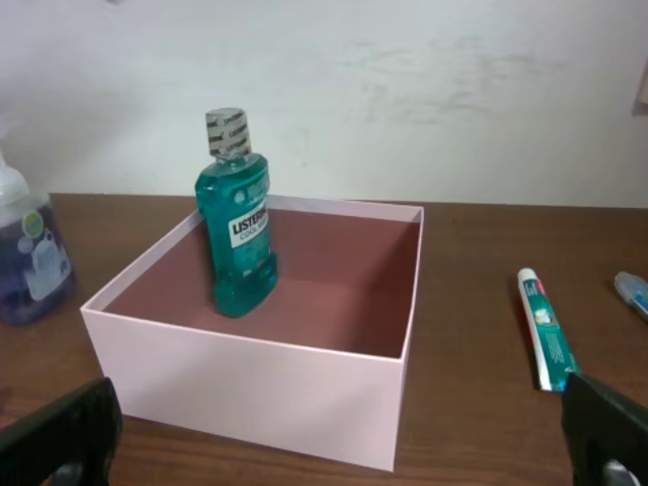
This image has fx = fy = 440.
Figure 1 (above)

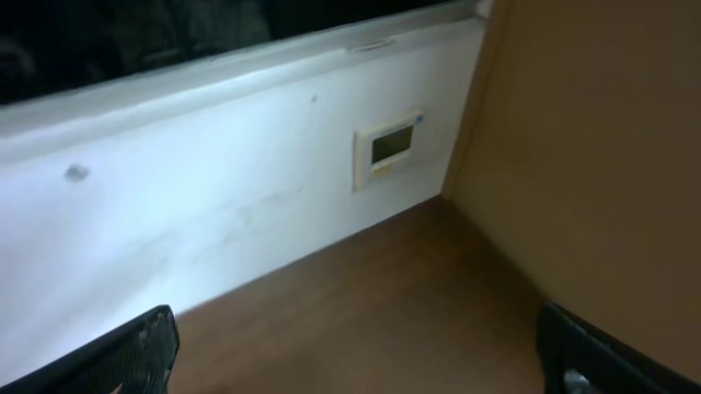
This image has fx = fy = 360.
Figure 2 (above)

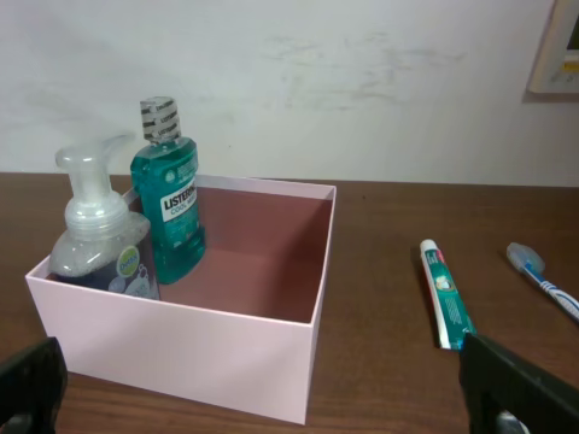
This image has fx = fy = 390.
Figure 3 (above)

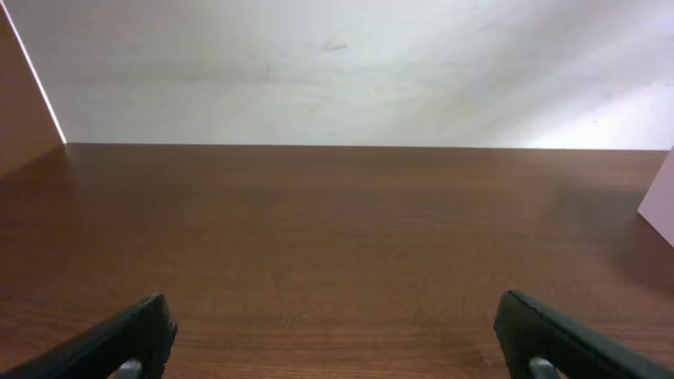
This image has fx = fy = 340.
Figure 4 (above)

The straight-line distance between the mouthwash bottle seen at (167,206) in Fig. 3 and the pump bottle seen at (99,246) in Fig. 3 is 0.10 meters.
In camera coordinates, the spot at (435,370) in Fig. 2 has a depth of 0.55 meters.
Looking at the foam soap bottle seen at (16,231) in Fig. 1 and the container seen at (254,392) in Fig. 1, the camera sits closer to the container.
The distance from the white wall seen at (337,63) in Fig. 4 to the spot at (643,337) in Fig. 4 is 0.50 meters.
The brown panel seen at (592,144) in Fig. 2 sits 0.47 meters from the camera.
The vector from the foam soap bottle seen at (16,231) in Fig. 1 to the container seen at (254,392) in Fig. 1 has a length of 0.26 meters.
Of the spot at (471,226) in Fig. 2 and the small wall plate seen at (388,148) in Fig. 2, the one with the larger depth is the spot at (471,226) in Fig. 2.
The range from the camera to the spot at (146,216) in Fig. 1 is 0.60 meters.
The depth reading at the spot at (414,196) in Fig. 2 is 0.76 meters.
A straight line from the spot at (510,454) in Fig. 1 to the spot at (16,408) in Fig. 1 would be 0.34 meters long.
